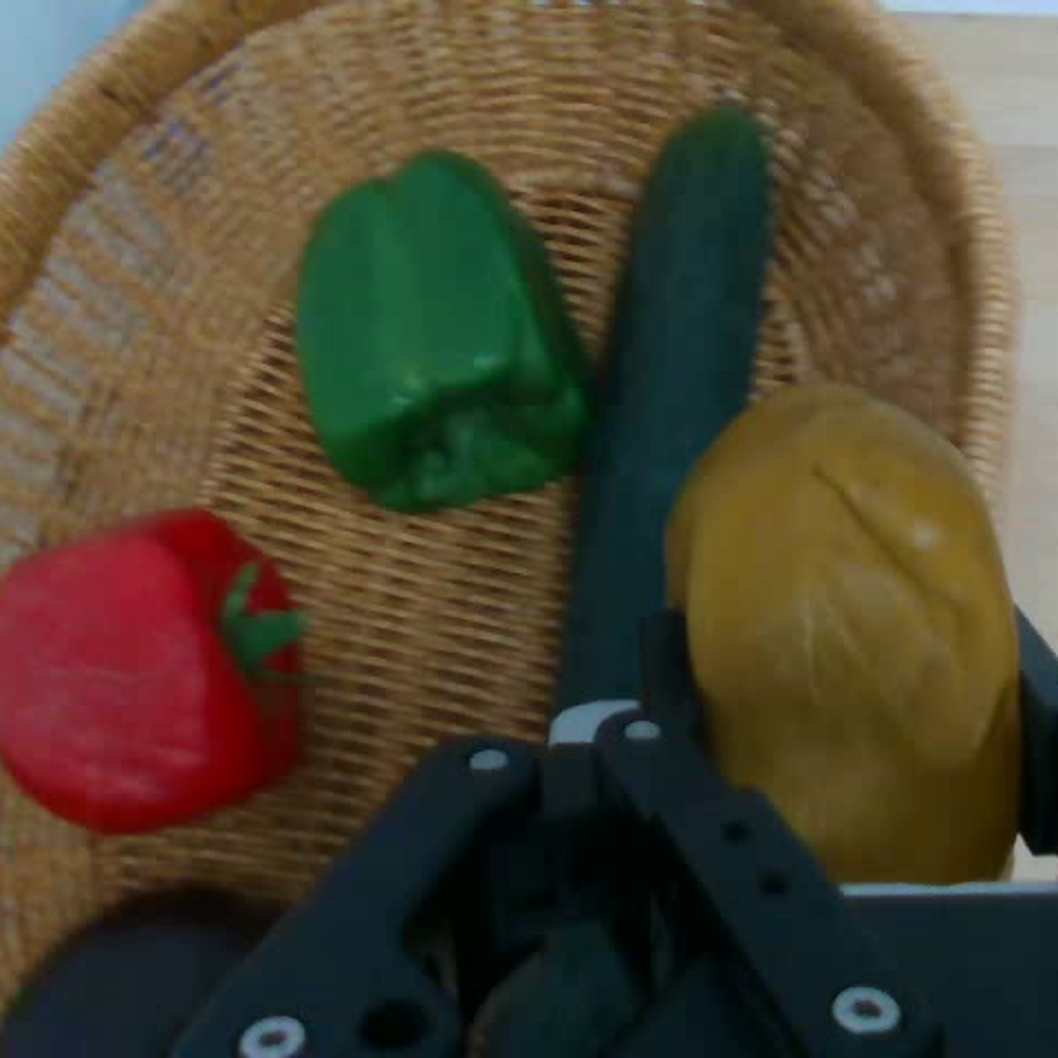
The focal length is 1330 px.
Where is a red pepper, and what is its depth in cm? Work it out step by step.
Location: (137, 644)
Endpoints: (96, 536), (191, 815)
Span in the image = √((191 − 96)² + (815 − 536)²) = 295 px
Actual span ≈ 6.8 cm
Distance from the camera = focal length × actual span ÷ span in the image = 1330 × 6.8 ÷ 295 = 30.7 cm
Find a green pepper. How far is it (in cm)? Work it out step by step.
Location: (446, 369)
Endpoints: (369, 182), (489, 494)
Span in the image = √((489 − 369)² + (494 − 182)²) = 334 px
Actual span ≈ 8.5 cm
Distance from the camera = focal length × actual span ÷ span in the image = 1330 × 8.5 ÷ 334 = 33.8 cm
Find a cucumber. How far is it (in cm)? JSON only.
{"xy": [682, 351], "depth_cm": 32.4}
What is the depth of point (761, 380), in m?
0.359
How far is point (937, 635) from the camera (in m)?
0.160
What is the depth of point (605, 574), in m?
0.300
